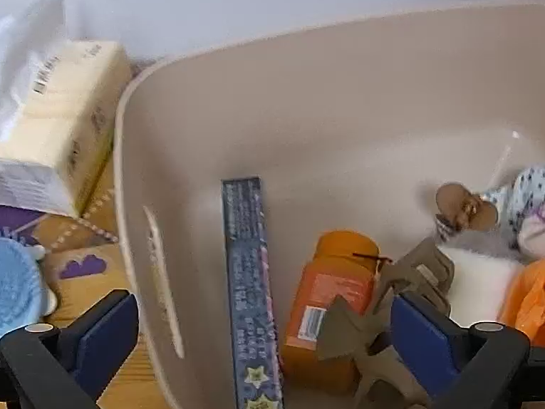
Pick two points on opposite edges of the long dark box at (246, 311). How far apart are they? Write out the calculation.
Real span ≈ 2.4 cm
Opposite edges: (228, 313), (272, 309)
Span in pixels = √((272 - 228)² + (313 - 309)²) = 44 px
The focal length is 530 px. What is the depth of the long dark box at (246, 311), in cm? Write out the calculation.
Depth = focal length · real span / span in pixels = 530 · 2.4 / 44 = 28.9 cm
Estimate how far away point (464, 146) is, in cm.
37.3
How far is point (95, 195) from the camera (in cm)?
37.1
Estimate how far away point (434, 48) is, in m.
0.32
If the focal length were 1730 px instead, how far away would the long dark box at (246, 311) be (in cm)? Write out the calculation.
Depth = focal length · real span / span in pixels = 1730 · 2.4 / 44 = 94.4 cm
